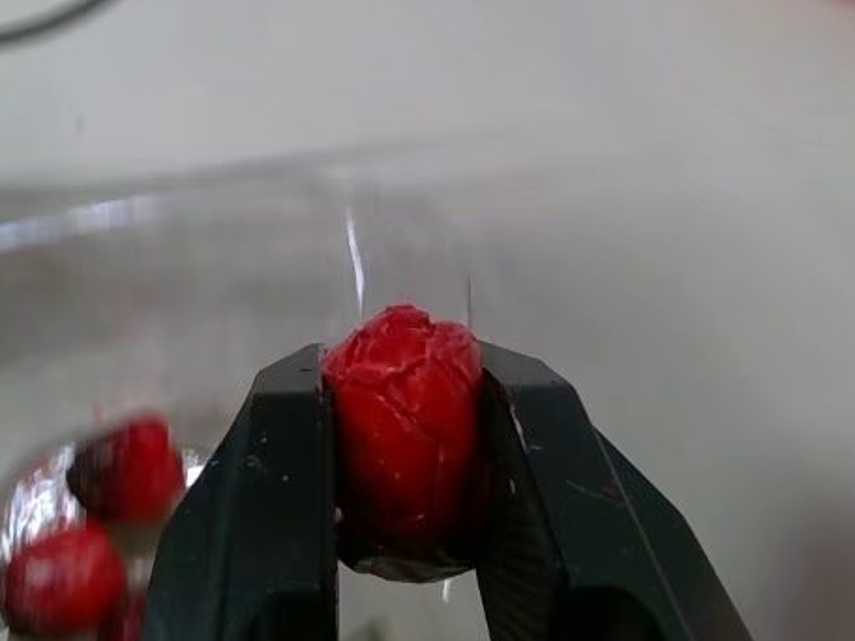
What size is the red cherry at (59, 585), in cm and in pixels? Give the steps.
True size ≈ 3.1 cm
Edge pixels: (0, 611), (119, 560)
Apparent size = √((119 - 0)² + (611 - 560)²) = 129 px
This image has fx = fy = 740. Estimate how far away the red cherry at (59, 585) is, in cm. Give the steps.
Distance from the camera = focal length × true size / apparent size = 740 × 3.1 / 129 = 17.8 cm
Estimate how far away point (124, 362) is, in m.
0.243
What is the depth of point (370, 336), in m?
0.084
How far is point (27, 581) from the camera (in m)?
0.184
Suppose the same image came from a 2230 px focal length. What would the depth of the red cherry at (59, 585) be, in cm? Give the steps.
Distance from the camera = focal length × true size / apparent size = 2230 × 3.1 / 129 = 53.6 cm
